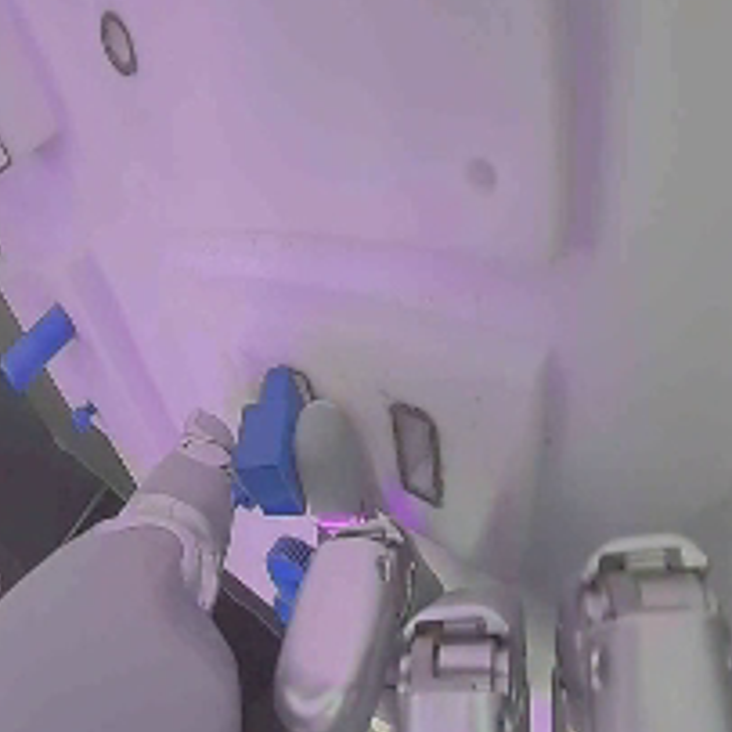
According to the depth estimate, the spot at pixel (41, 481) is 95.4 cm from the camera.
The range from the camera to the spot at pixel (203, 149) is 10.6 cm.
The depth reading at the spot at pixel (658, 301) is 7.1 cm.
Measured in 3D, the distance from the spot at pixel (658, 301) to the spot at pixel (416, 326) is 4.5 cm.
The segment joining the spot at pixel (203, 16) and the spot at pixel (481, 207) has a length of 5.9 cm.
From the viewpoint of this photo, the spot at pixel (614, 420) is 8.5 cm away.
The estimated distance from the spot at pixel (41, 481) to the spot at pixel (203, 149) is 112.6 cm.
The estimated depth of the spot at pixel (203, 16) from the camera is 8.6 cm.
